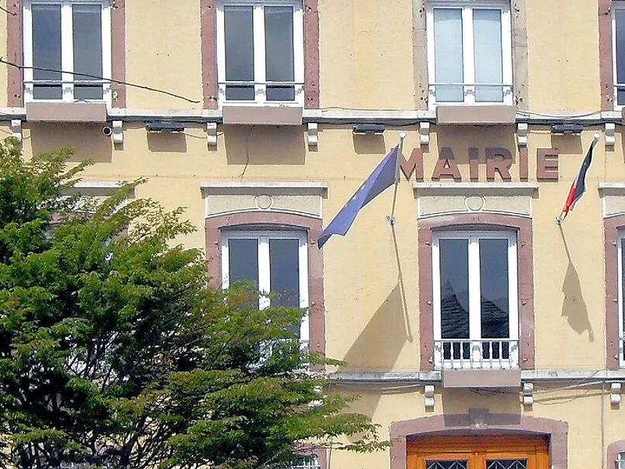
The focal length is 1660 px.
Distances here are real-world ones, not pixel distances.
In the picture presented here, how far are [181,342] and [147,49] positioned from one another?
6.44m

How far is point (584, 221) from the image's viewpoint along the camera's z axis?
72.1 ft

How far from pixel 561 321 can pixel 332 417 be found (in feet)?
19.3

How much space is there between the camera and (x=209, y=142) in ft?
71.3

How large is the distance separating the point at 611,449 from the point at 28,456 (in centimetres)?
868

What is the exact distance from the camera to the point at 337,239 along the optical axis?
21.8 meters

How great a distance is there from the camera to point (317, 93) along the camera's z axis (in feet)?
71.7

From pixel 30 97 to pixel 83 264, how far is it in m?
6.47

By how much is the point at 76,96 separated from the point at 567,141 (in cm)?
650

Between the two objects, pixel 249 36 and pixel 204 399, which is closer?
pixel 204 399

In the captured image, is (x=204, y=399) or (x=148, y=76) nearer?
(x=204, y=399)

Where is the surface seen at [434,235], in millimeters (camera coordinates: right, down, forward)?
(1602, 10, 21860)

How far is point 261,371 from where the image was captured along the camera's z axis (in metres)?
16.8

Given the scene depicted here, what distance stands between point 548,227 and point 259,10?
4.79 meters

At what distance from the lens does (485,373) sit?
21419 mm

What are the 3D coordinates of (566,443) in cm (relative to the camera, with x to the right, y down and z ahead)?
(333, 274, 2173)

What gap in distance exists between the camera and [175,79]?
2175cm

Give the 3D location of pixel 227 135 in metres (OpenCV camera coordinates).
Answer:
(-1.11, -1.29, 21.76)

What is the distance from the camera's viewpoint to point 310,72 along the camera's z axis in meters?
21.8

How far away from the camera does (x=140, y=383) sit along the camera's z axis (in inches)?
639

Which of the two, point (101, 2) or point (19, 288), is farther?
point (101, 2)
